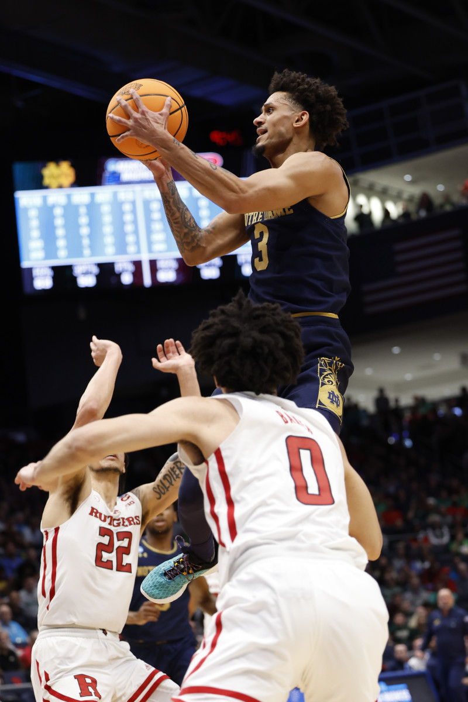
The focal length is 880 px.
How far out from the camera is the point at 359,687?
269 centimetres

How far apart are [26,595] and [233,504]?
1089cm

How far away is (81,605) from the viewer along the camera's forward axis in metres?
4.32

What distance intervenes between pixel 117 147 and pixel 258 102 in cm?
1745

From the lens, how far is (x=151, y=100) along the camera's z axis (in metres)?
3.98

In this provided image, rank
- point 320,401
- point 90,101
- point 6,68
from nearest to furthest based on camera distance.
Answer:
point 320,401
point 6,68
point 90,101

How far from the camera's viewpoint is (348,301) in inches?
811

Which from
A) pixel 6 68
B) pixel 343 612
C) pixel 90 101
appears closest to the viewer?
pixel 343 612

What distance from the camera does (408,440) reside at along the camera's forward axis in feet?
70.4

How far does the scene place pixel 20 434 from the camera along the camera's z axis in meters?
22.0

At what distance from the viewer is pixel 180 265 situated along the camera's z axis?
16703 mm

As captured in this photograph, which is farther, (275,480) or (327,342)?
(327,342)

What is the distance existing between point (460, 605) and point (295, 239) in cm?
1213

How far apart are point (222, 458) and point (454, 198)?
22.6 m

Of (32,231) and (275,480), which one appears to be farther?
(32,231)

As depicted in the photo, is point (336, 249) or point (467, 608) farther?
point (467, 608)

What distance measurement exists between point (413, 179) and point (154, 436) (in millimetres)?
22212

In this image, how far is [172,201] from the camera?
4.14m

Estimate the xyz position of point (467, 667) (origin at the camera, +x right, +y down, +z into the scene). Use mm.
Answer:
(3110, 4226, 11781)

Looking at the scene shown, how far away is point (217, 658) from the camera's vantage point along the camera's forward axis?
257 cm

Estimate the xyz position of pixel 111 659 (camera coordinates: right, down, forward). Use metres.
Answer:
(-0.60, 1.52, 4.35)

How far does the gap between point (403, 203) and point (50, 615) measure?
20.3 m

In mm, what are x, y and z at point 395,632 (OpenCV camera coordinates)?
(2496, 4363, 13680)
